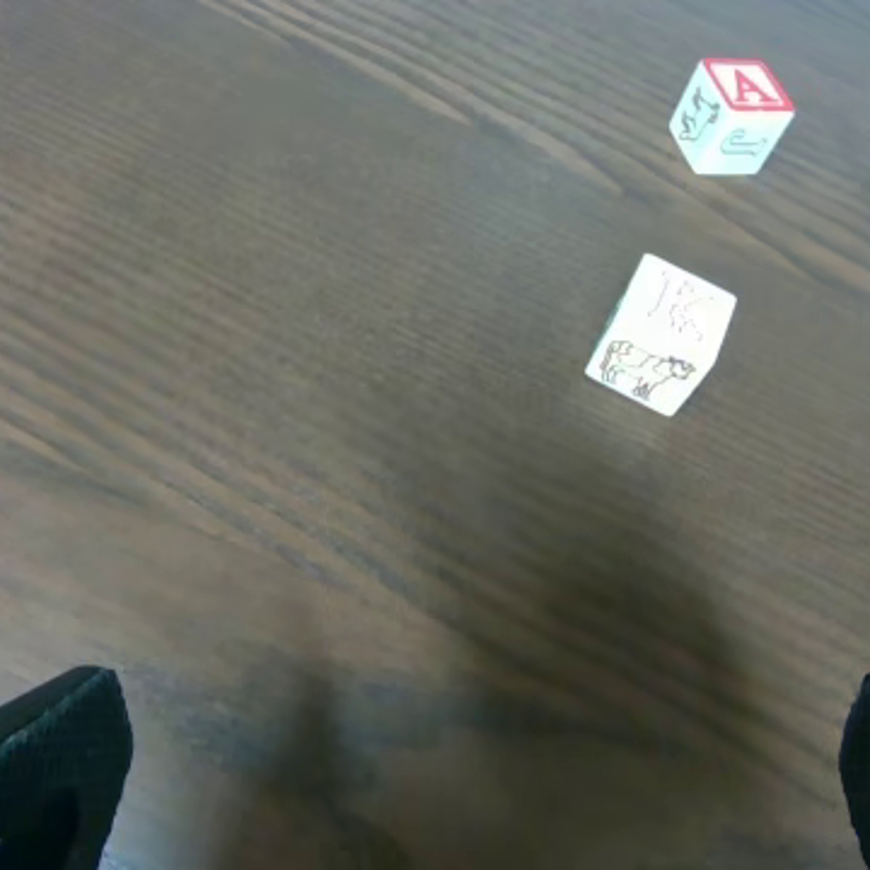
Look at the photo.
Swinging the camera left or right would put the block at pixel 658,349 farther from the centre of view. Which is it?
Left
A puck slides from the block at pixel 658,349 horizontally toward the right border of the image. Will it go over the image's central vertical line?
No
